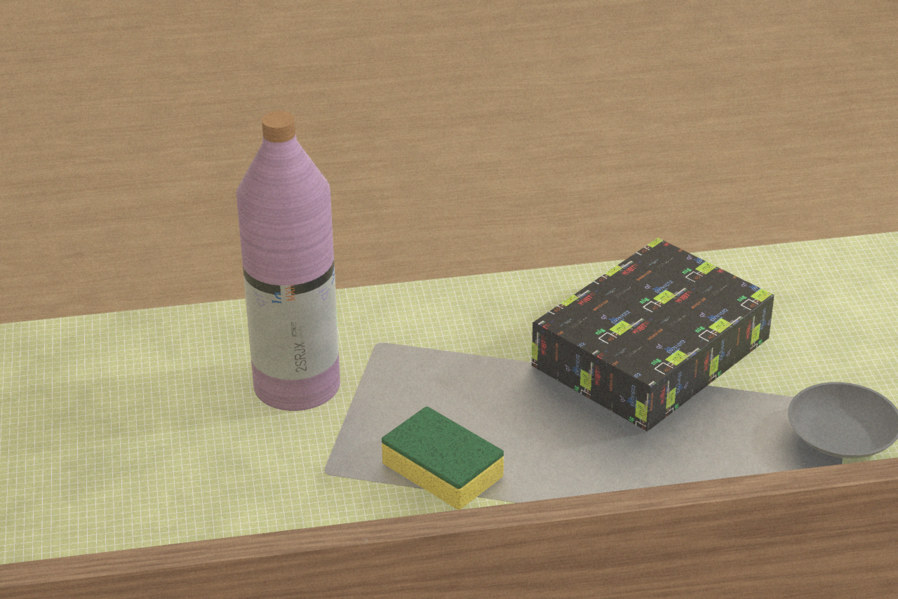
[request] Distance from the bottle at (288, 271) to the bowl at (844, 419), in m? Format: JSON
[reply] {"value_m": 0.56}
[request] Please tell me the depth of the bowl at (844, 419) as seen from the camera. Answer in m. Format: JSON
[reply] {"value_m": 1.82}
[request] how far apart the point at (769, 16) and the sponge at (443, 457)
Answer in m. Format: JSON
[reply] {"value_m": 2.71}
[request] What's the camera depth reading for the sponge at (443, 457), in m? Format: JSON
[reply] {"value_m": 1.73}
[request] please estimate depth for the bottle at (288, 271)
Answer in m. Format: JSON
[reply] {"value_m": 1.74}
